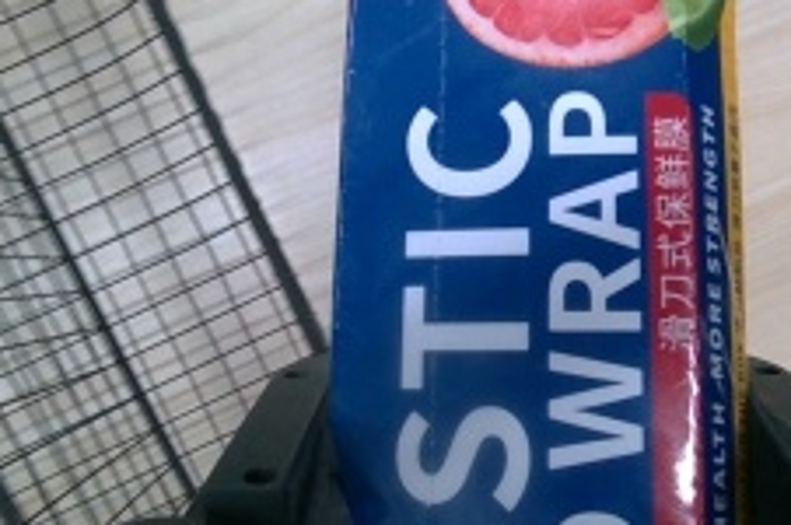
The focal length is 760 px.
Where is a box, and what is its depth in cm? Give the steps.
Position in the image: (544, 397)
Edges: (334, 360), (736, 360)
Apparent size = 736 - 334 = 402 px
Real size: about 4.4 cm
Distance = focal length * real size / apparent size = 760 * 4.4 / 402 = 8.3 cm
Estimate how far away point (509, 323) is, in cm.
8.3
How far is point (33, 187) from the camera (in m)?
0.27
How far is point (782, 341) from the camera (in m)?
0.32
